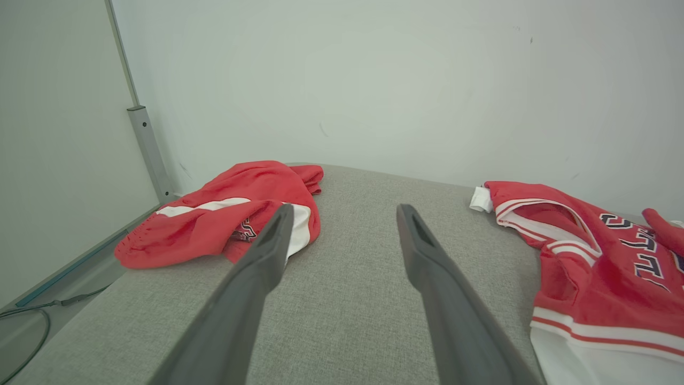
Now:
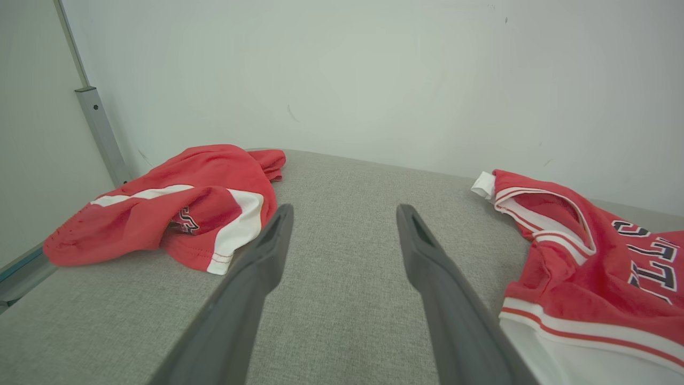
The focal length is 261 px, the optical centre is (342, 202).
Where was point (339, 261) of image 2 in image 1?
[380, 269]
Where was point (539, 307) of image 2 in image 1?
[570, 317]
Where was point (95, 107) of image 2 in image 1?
[144, 124]
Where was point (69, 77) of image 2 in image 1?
[121, 97]
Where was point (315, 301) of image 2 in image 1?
[362, 304]
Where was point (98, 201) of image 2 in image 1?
[162, 211]
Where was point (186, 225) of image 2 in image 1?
[246, 234]
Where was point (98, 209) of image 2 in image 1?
[165, 219]
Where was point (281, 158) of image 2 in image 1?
[319, 173]
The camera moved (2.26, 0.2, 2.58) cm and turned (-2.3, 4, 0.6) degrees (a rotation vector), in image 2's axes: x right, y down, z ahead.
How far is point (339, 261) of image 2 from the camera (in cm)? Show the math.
Same point in image 1: (380, 269)
Lens distortion: small
Corrected for the turn = (380, 269) rotated by (2.3, -4, -0.6) degrees = (362, 257)
Parallax in x = 362 - 339 = 23 px
Pixels from centre = 362 - 342 = 20 px
Depth = (focal length × move right - pixels from centre × move ahead) / parallax = (261 × 2.26 - 20 × 2.58) / 23 = (589.86 - 51.6) / 23 = 538.26 / 23 = 23.4 cm
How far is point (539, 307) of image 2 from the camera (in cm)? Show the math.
Same point in image 1: (570, 317)
Lens distortion: too large to triangulate
Depth ≈ 17.3 cm
